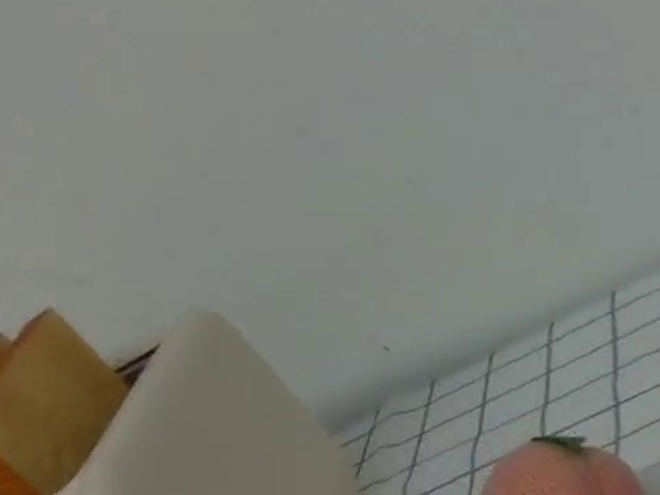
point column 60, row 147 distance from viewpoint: 0.86 meters
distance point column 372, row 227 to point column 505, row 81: 0.13 meters
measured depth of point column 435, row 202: 0.82 meters
